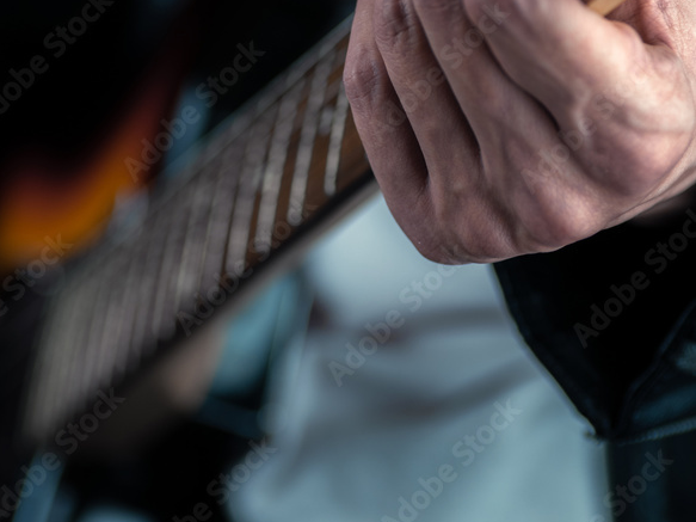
[request] Would you mind estimating how wide the guitar neck at [203, 238] is?
a) 33 cm
b) 18 cm
c) 5 cm
d) 10 cm
[reply] c) 5 cm
[request] The guitar neck at [203, 238] is how far from the camera?
a) 80 cm
b) 44 cm
c) 24 cm
d) 145 cm
[reply] b) 44 cm
